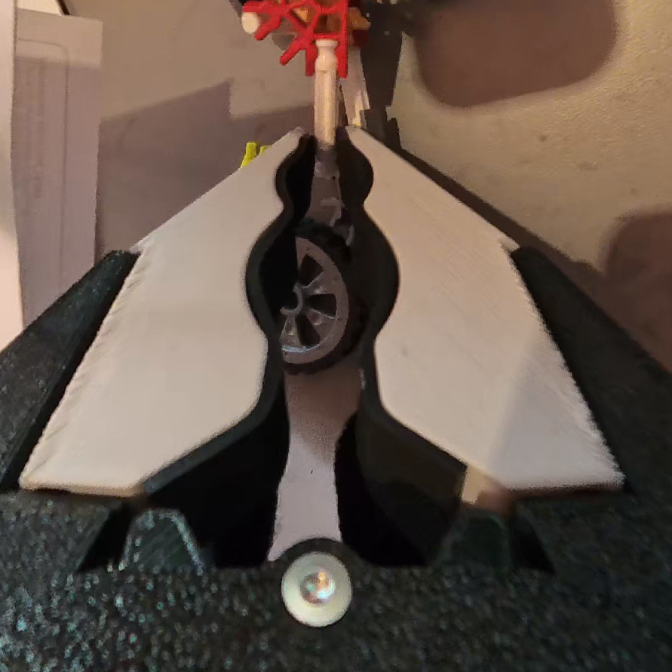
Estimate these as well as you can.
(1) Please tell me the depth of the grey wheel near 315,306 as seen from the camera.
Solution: Roughly 0.179 m.
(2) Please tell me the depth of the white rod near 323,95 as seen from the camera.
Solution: Roughly 0.129 m.
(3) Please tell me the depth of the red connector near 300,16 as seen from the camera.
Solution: Roughly 0.124 m.
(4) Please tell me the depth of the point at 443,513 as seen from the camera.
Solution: Roughly 0.076 m.
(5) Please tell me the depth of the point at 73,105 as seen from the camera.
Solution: Roughly 0.134 m.
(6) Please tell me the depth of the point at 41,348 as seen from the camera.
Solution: Roughly 0.081 m.
